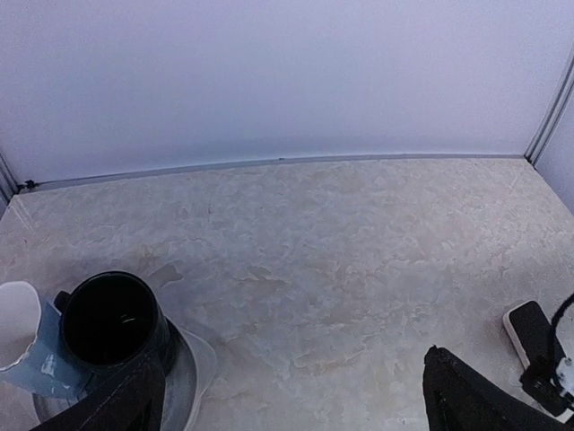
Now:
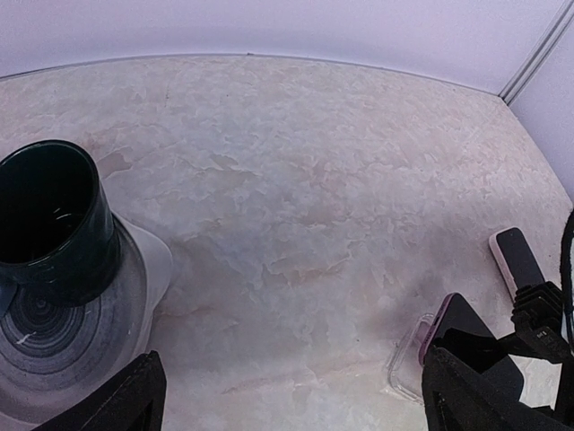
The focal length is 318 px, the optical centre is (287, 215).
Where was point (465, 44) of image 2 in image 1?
[481, 116]
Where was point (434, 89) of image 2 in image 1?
[455, 168]
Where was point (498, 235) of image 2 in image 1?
[511, 313]
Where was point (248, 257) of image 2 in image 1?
[279, 353]
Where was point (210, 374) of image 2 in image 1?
out of view
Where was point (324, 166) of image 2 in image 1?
[345, 270]
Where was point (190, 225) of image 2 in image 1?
[232, 328]
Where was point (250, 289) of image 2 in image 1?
[279, 379]
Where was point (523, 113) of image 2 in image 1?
[548, 170]
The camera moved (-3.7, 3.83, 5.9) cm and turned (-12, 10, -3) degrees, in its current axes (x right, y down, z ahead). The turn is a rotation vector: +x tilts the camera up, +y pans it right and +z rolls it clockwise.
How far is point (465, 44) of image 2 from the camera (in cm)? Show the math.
In image 1: (481, 116)
Lens distortion: too large to triangulate
Depth ~ 50.3 cm
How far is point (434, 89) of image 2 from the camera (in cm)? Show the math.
In image 1: (455, 168)
Lens distortion: too large to triangulate
Depth ~ 50.9 cm
